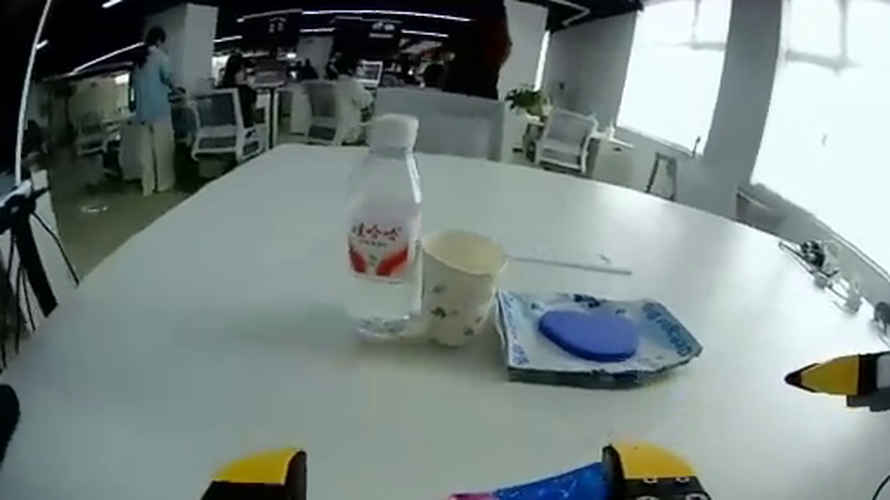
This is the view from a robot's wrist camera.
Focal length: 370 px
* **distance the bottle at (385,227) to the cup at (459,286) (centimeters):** 6.9
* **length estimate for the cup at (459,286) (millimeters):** 96
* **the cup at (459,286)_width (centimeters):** 5.5
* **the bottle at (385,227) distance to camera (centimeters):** 24.6
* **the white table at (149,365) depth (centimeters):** 21.9
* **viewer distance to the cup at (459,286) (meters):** 0.267
